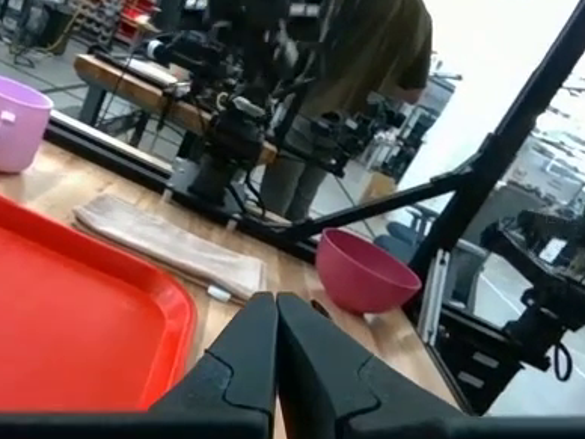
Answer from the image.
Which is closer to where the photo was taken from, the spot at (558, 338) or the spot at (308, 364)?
the spot at (308, 364)

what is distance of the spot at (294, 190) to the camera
2.050 m

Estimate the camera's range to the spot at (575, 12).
0.698 m

